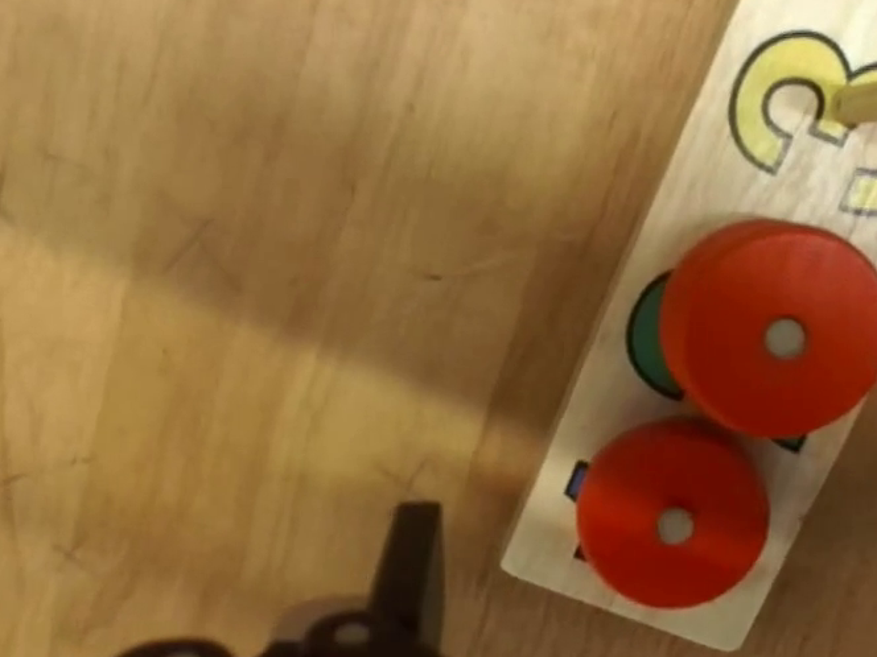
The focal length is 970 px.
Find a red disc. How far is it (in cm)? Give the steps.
Pixel: (672, 507)
Edges: (582, 544), (761, 485)
Size in the image = sqrt((761 - 582)^2 + (544 - 485)^2) = 188 px
Actual size ≈ 3.5 cm
Distance = focal length * actual size / size in the image = 970 * 3.5 / 188 = 18.1 cm
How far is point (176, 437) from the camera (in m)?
0.199
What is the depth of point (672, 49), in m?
0.182
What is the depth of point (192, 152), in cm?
18.6
